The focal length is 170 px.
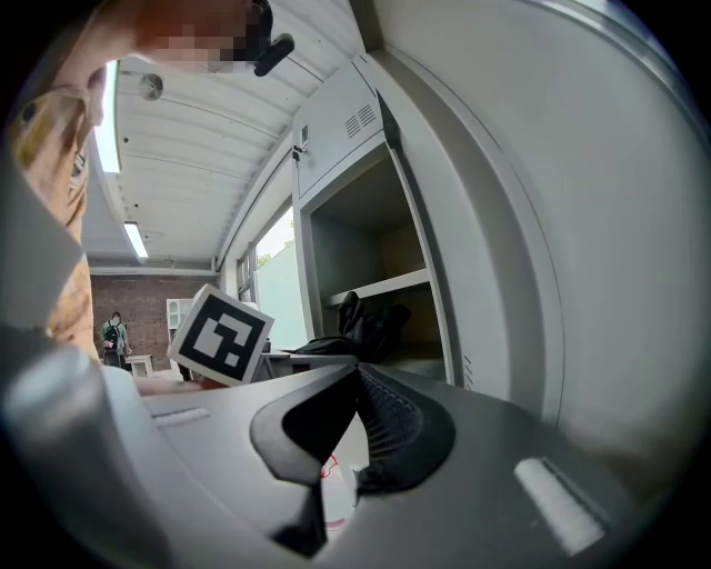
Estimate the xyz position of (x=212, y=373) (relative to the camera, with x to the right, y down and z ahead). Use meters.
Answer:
(-0.108, 0.069, 0.092)

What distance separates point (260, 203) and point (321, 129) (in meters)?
1.933

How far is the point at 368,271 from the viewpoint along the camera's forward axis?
0.542m

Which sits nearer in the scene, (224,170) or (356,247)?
(356,247)

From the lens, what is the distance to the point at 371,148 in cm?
23.4

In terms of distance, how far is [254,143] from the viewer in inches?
49.30

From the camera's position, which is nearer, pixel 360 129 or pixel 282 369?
pixel 282 369

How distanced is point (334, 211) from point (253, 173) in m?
2.038

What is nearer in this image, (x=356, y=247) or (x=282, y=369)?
(x=282, y=369)

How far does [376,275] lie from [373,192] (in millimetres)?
291

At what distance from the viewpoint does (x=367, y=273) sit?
1.744ft

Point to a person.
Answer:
[114, 332]

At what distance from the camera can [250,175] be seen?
5.318 ft

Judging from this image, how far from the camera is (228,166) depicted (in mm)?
1379

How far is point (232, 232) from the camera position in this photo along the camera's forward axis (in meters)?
2.319

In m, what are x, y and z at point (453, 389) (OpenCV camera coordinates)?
(0.048, 0.053, 0.068)

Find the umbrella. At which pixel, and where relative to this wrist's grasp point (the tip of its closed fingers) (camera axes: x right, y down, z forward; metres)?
(366, 323), offset (0.019, 0.007, 0.127)

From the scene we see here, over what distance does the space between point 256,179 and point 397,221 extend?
188.6cm

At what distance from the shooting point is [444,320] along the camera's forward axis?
6.77 inches
